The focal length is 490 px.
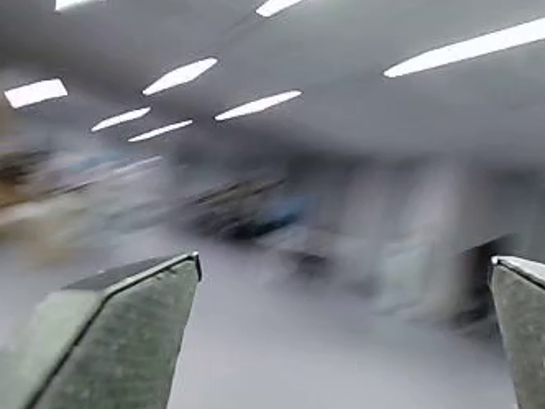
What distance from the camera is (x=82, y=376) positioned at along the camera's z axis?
6.6 centimetres

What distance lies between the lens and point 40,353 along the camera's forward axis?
64 millimetres

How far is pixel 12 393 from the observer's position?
60 millimetres

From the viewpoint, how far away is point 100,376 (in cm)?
7.0

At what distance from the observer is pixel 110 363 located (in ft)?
0.237

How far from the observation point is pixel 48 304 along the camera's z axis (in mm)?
72

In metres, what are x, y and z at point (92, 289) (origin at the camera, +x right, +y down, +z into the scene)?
(-0.025, 0.012, 0.074)

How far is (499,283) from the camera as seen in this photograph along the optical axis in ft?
0.282

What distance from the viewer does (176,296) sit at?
0.310 ft

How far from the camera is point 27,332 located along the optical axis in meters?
0.068
